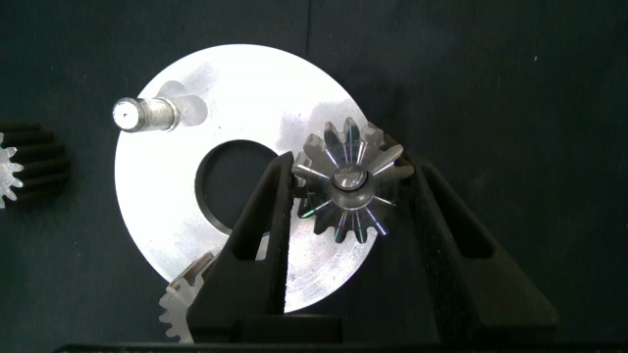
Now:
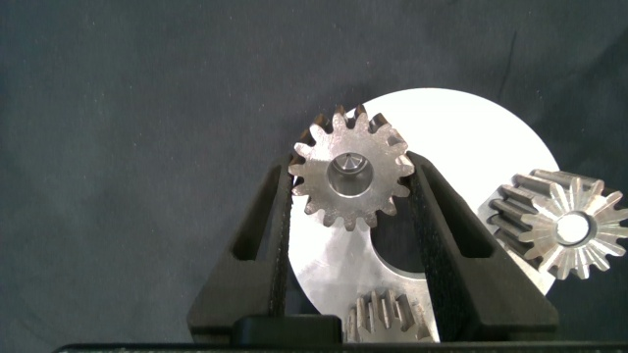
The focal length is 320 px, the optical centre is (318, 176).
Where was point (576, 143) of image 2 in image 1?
[387, 91]
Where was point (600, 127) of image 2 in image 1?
[407, 73]
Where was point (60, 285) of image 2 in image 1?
out of view
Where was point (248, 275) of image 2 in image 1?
on the gripper
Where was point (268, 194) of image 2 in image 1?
on the gripper
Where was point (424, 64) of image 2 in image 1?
[227, 22]
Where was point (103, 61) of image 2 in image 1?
out of view
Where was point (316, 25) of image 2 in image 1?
out of view
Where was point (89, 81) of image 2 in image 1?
out of view
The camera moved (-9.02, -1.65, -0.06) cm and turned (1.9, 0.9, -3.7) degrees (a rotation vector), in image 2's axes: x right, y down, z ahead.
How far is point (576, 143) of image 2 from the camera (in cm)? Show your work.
Same point in image 1: (387, 91)
Lens distortion: small
Without the rotation = (387, 91) rotated by (-1.9, -0.9, 3.7) degrees = (386, 107)
Shift in x = 386 - 576 = -190 px
Pixels from centre = 386 - 318 = 68 px
Depth = (focal length * move right - pixels from centre * move ahead) / shift = (320 * (-9.02) - 68 * (-0.06)) / (-190) = (-2886.4 - (-4.08)) / (-190) = -2882.32 / (-190) = 15.2 cm
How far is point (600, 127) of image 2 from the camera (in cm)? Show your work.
Same point in image 1: (407, 73)
Lens distortion: small
Without the rotation = (407, 73) rotated by (-1.9, -0.9, 3.7) degrees = (407, 91)
Shift in x = 407 - 600 = -193 px
Pixels from centre = 407 - 318 = 89 px
Depth = (focal length * move right - pixels from centre * move ahead) / shift = (320 * (-9.02) - 89 * (-0.06)) / (-193) = (-2886.4 - (-5.34)) / (-193) = -2881.06 / (-193) = 14.9 cm
